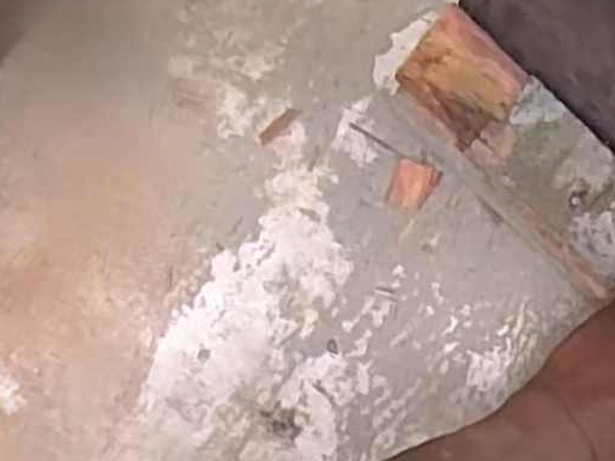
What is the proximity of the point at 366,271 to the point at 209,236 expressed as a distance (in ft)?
0.330

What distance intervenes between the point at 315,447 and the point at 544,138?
0.226 metres

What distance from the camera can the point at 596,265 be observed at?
0.459 m

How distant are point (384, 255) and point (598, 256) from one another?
13.2cm

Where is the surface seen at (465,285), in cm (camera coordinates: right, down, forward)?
(9.7, 3.4, 51.3)

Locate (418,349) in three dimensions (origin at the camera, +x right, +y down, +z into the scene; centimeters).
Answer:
(6.8, 7.2, 51.2)

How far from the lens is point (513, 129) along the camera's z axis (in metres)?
0.464

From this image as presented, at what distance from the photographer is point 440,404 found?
50.3 cm

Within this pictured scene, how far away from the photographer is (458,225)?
20.33 inches

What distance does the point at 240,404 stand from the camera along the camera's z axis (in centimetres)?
52.1

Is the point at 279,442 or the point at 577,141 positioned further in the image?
the point at 279,442

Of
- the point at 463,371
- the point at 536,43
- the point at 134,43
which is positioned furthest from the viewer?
the point at 134,43

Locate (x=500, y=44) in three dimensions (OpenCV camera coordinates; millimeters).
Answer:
(108, -104, 459)

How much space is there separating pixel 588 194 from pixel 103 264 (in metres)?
0.298

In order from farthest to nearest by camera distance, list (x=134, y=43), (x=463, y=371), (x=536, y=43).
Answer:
(x=134, y=43) > (x=463, y=371) > (x=536, y=43)

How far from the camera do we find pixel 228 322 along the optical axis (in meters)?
0.528

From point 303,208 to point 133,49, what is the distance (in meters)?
0.153

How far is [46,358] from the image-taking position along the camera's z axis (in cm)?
53.8

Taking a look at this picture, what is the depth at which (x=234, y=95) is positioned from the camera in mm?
552

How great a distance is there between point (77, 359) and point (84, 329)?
0.018 meters

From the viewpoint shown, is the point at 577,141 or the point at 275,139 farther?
the point at 275,139

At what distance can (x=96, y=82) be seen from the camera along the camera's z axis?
56.2cm

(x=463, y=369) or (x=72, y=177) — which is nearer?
(x=463, y=369)
